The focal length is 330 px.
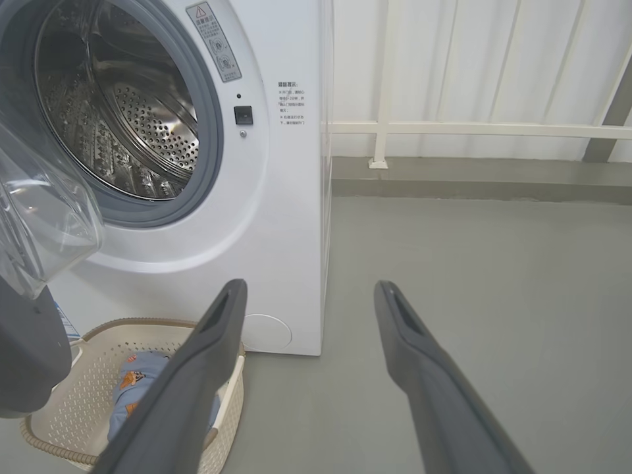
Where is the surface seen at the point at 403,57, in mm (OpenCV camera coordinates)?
(272, -563, 1031)

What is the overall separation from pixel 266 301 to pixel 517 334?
18.88 inches

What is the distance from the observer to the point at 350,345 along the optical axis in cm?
62.1

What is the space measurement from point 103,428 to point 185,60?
1.835ft

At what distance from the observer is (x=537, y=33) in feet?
3.181

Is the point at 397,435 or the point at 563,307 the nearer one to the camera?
the point at 397,435

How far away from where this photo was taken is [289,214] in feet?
1.385

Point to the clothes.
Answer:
[133,389]

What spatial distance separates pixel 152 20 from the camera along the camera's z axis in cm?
32.1

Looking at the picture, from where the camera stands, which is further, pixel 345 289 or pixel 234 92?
pixel 345 289

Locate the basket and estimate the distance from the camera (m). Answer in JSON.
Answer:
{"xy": [72, 421], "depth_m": 0.452}

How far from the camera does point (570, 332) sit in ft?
2.058

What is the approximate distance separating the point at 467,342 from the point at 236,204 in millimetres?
491

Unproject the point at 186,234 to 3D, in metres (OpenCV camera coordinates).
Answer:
(-0.193, -0.004, 0.477)

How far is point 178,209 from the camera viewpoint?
0.453 metres

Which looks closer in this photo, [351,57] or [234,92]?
[234,92]

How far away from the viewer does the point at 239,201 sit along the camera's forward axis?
0.436 metres

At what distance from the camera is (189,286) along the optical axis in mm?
511

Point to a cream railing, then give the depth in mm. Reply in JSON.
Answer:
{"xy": [473, 129], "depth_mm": 1075}

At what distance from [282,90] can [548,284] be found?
2.364ft
